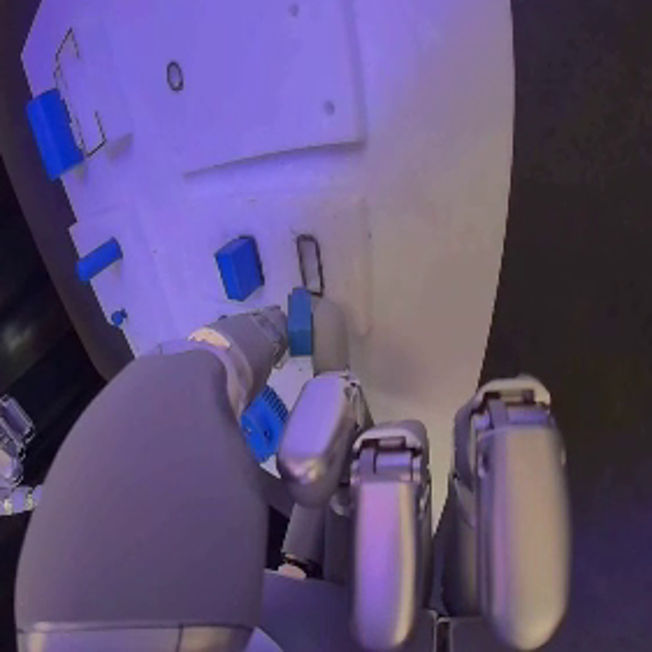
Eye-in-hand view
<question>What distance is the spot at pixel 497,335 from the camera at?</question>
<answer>121 mm.</answer>
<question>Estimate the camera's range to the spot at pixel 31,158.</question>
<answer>299 mm.</answer>
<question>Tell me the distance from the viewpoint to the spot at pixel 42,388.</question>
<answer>862 mm.</answer>
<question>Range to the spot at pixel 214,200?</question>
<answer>162 mm.</answer>
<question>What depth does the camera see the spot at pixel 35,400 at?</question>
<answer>835 mm.</answer>
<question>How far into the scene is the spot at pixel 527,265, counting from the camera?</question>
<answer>105 mm.</answer>
